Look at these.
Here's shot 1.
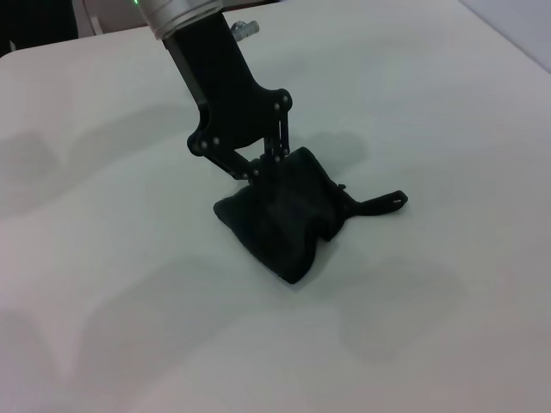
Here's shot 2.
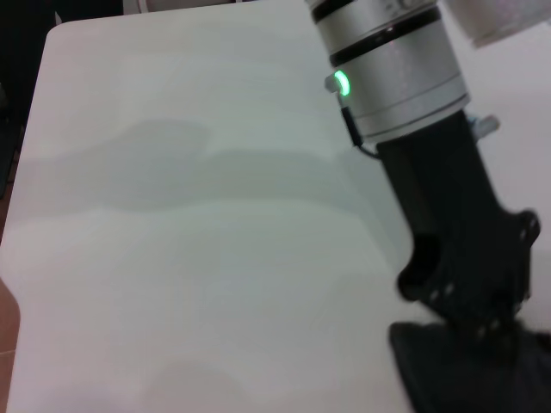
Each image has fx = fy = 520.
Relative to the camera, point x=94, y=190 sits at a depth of 44.4 cm.
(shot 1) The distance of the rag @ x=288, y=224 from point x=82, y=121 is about 27.3 cm.
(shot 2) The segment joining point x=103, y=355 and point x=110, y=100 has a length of 28.5 cm.
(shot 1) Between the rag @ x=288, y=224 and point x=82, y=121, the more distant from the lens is point x=82, y=121.
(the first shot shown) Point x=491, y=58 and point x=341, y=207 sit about 29.4 cm from each other.
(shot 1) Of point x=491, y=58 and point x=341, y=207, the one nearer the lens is point x=341, y=207.
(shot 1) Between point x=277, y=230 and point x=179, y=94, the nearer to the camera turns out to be point x=277, y=230.
